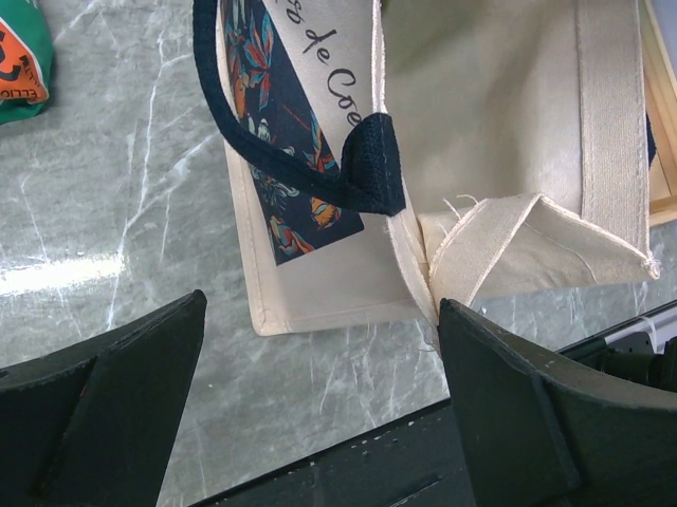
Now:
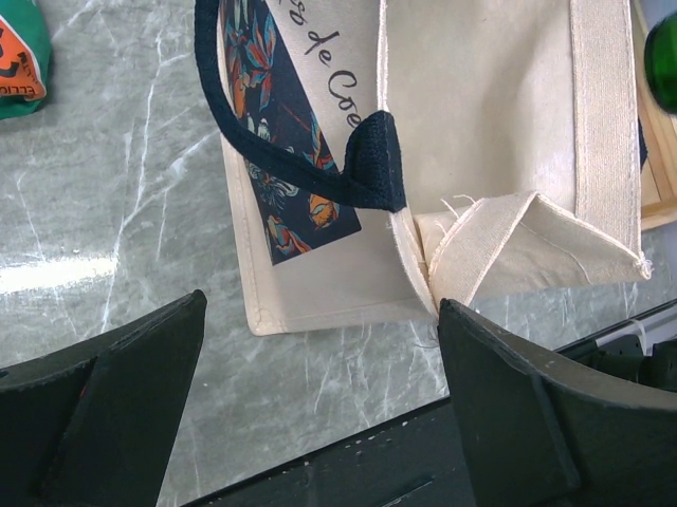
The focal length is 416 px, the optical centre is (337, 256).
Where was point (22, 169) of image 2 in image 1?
[26, 172]
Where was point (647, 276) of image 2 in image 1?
[656, 276]
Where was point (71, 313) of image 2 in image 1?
[76, 315]
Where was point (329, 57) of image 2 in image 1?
[327, 55]
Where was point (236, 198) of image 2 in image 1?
[239, 198]
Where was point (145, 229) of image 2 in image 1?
[149, 231]
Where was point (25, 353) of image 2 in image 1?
[31, 355]
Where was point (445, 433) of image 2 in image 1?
[452, 433]
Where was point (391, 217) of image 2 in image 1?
[388, 220]
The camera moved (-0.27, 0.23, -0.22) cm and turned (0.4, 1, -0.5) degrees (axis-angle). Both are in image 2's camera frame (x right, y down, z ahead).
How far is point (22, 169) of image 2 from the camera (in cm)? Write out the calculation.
In image 1: (26, 172)
Lens distortion: small
Corrected for the turn = (26, 172) rotated by (-0.4, -1, 0.5) degrees = (16, 171)
Disparity in x = 16 - 22 = -6 px, too small to triangulate
Estimated depth ~ 30.0 cm
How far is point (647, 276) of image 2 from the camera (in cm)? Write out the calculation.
In image 1: (656, 276)
Lens distortion: small
Corrected for the turn = (656, 276) rotated by (-0.4, -1, 0.5) degrees = (645, 281)
Disparity in y = 281 - 276 = 5 px, too small to triangulate
Estimated depth ~ 18.0 cm
